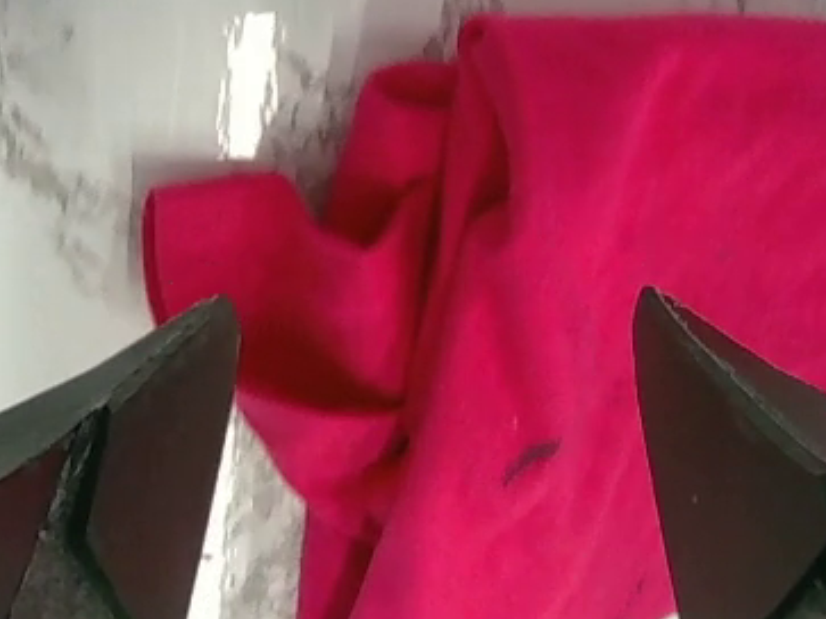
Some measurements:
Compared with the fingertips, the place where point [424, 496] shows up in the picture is lower.
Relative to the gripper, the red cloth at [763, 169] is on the right.
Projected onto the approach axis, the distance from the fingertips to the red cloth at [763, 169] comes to 61 mm.
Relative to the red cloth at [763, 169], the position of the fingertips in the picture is lower.
